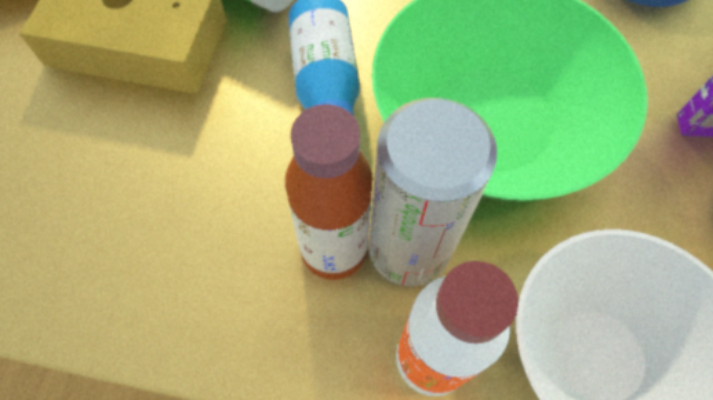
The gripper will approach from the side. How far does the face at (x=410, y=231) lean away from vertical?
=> 0°
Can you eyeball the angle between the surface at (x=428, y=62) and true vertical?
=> 48°
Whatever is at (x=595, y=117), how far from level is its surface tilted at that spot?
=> 45°
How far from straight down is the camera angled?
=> 25°
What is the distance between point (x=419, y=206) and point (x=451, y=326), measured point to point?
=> 5.5 cm
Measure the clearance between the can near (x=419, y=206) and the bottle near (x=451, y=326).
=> 2.1 cm
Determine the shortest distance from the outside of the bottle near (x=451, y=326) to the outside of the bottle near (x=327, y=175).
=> 4.8 cm
